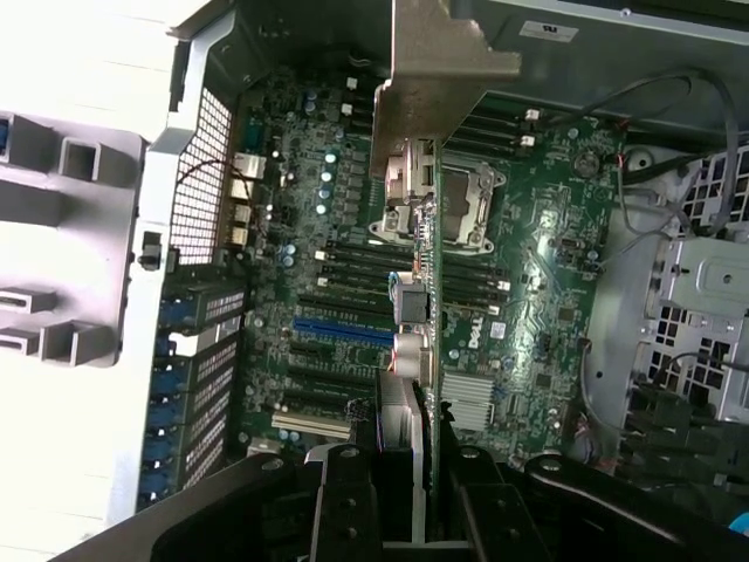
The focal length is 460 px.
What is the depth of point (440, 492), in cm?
11.2
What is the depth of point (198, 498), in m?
0.087
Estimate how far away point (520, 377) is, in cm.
38.7
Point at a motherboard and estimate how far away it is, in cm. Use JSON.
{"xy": [321, 240], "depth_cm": 38.0}
